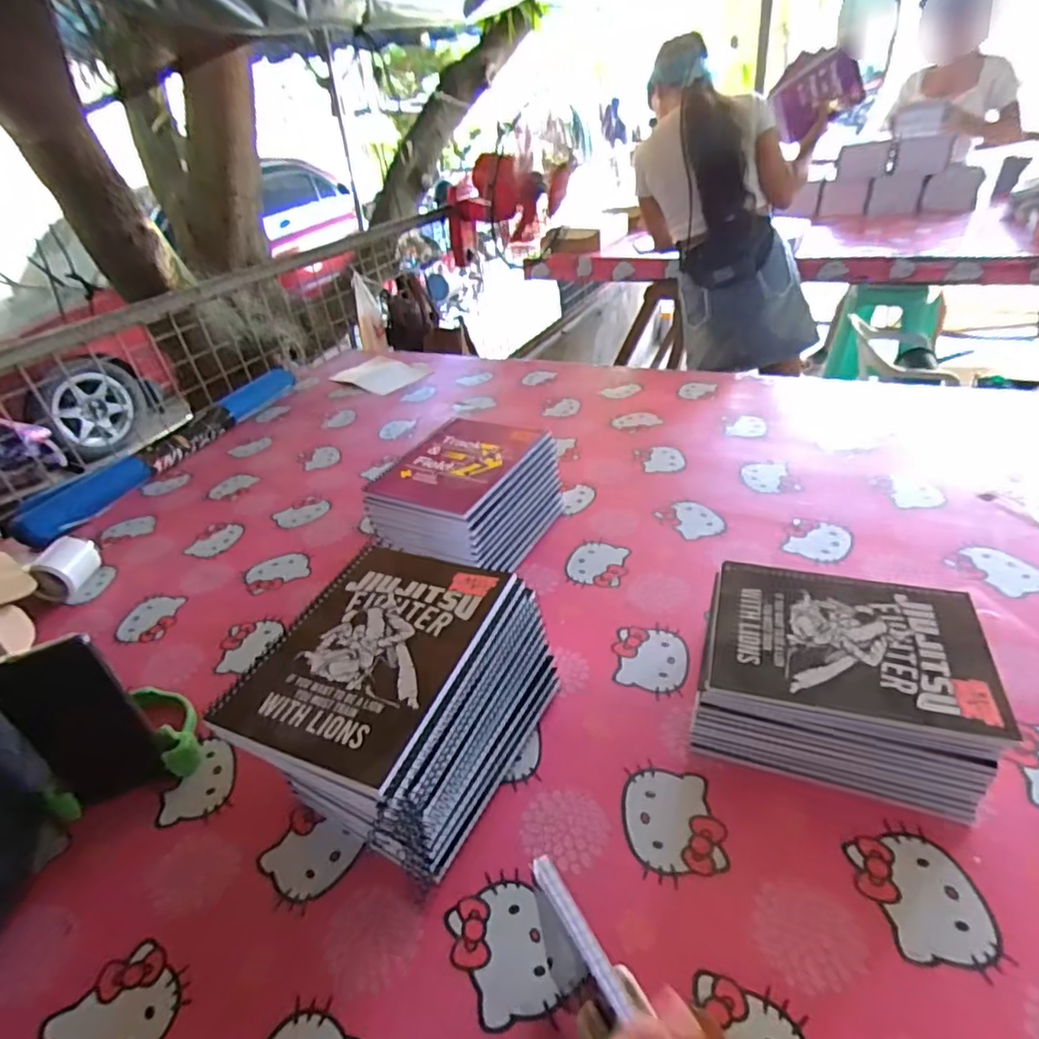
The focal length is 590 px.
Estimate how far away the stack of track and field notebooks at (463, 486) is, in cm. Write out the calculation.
Opposite edges: (364, 495), (561, 495)
Real size ≈ 25.1 cm
Size in pixels = 561 - 364 = 197 px
Distance from the camera = focal length * real size / size in pixels = 590 * 25.1 / 197 = 75.2 cm
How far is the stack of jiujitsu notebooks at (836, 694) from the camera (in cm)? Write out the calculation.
Opposite edges: (698, 685), (1021, 735)
Real size ≈ 27.3 cm
Size in pixels = sqrt((1021 - 698)^2 + (735 - 685)^2) = 327 px
Distance from the camera = focal length * real size / size in pixels = 590 * 27.3 / 327 = 49.3 cm
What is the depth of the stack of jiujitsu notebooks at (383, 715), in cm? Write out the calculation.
Opposite edges: (512, 573), (342, 828)
Real size ≈ 25.1 cm
Size in pixels = sqrt((512 - 342)^2 + (828 - 573)^2) = 306 px
Distance from the camera = focal length * real size / size in pixels = 590 * 25.1 / 306 = 48.4 cm
